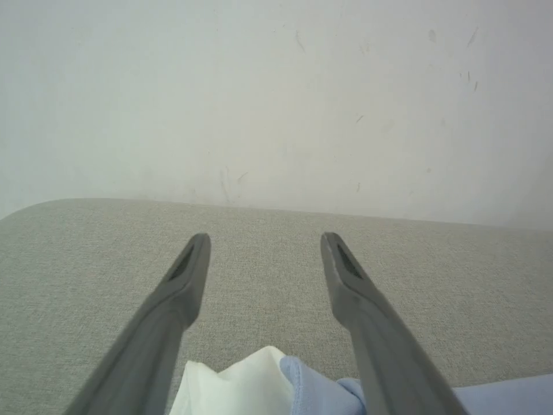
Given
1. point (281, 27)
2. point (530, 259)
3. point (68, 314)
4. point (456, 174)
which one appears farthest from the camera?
point (456, 174)

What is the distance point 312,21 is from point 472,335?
0.450m

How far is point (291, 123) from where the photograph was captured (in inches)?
19.79

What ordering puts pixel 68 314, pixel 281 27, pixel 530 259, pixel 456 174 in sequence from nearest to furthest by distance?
pixel 68 314, pixel 530 259, pixel 281 27, pixel 456 174

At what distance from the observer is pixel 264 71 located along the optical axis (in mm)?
464

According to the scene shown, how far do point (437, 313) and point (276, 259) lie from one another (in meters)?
0.162

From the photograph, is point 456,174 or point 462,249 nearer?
point 462,249

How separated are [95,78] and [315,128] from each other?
0.382 meters

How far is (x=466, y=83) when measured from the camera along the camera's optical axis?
462 mm

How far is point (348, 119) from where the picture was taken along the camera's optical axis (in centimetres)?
49.6

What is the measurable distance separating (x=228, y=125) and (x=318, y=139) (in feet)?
0.535

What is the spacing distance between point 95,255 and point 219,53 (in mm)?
350

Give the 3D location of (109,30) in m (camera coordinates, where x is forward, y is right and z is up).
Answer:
(0.442, -0.260, 0.277)

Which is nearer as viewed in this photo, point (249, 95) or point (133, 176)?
point (249, 95)

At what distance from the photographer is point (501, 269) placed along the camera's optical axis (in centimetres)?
31.9

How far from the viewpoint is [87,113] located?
50.5cm

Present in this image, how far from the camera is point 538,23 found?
41.7cm

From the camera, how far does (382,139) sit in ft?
1.674

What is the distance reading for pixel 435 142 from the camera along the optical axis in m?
0.509

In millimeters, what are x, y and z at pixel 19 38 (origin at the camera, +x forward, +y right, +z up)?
(448, -417, 276)

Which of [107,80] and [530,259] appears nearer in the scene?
[530,259]

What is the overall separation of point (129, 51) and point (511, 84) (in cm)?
62.7

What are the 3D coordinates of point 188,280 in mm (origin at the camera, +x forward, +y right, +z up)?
(80, -25, -21)
